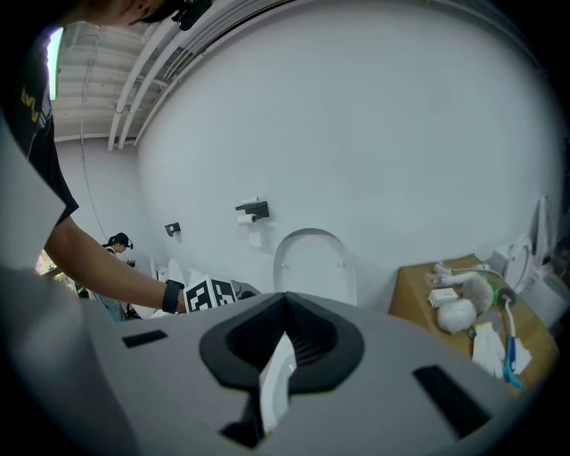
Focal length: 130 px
Would you say the lid at (312, 263) is behind point (251, 207), depth-wise, from the camera's view? Write 1 for yes and 0 for no.
0

How far is point (231, 128) from me, looking through this camera?
~71.7 cm

Can you tell how far point (322, 232) is from the camera?
~52.9 cm

Say whether point (166, 273) is located less than 82 cm from the camera that shot this. Write 1 for yes and 0 for no.
0

How far into the scene is point (240, 267), counting from the camera?
~101.6 cm

